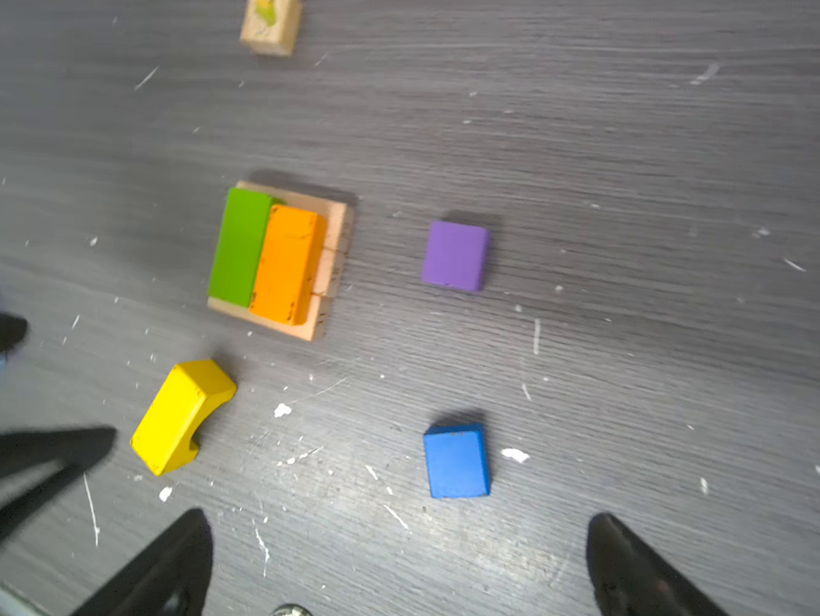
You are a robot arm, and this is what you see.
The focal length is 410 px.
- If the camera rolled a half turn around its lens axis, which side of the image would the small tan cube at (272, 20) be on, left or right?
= right
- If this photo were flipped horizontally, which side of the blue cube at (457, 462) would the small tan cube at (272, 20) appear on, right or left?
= right
